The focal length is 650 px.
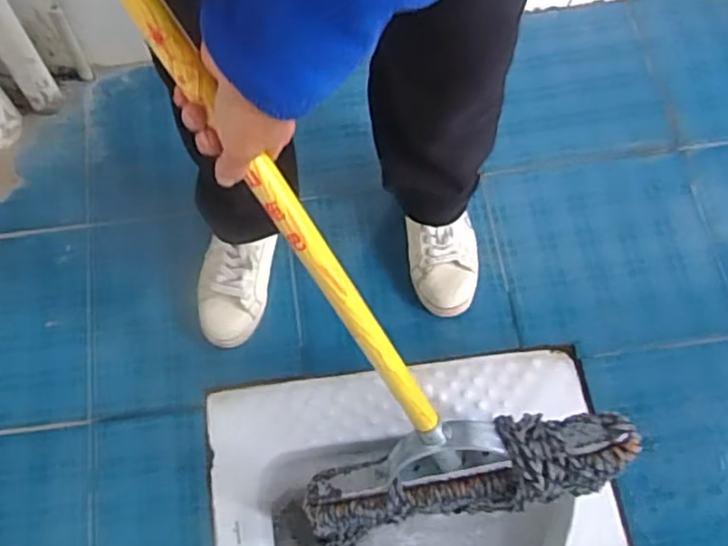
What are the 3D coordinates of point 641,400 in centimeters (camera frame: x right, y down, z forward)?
(38.4, 18.0, 93.2)

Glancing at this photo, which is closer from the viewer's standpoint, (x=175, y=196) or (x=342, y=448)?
(x=342, y=448)

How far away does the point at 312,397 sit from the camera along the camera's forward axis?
899 millimetres

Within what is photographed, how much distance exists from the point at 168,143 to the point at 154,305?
10.43 inches

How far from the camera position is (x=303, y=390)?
0.90 m

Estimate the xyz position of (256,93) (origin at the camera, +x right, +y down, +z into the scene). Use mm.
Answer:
(-65, -106, 393)

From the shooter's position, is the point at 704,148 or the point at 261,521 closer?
the point at 261,521

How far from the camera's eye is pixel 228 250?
2.904ft

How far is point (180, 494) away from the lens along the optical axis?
828mm

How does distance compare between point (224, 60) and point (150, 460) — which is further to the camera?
point (150, 460)

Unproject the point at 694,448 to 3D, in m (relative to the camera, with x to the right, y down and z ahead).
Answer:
(0.458, 0.248, 0.934)

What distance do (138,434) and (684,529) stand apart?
72.2 cm

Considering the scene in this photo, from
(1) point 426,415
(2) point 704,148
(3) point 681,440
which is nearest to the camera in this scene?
(1) point 426,415

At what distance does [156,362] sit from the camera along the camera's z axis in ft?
2.93

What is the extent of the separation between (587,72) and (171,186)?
2.321 ft

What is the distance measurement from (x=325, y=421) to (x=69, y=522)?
36.3 cm

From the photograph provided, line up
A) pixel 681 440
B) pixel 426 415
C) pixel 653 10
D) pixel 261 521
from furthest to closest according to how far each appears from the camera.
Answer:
pixel 653 10 → pixel 681 440 → pixel 261 521 → pixel 426 415

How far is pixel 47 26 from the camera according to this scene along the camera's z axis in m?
0.96

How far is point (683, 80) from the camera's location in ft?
3.75

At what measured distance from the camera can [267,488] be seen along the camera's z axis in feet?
2.79

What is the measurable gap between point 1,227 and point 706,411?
107.5cm

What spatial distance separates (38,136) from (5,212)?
13.5cm

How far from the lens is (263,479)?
33.57 inches
